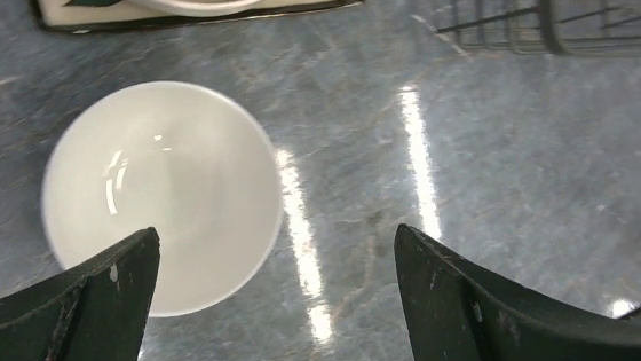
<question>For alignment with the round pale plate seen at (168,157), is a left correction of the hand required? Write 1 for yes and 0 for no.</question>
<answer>1</answer>
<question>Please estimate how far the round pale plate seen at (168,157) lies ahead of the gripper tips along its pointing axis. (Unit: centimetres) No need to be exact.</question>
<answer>Roughly 10 centimetres ahead of the tips.</answer>
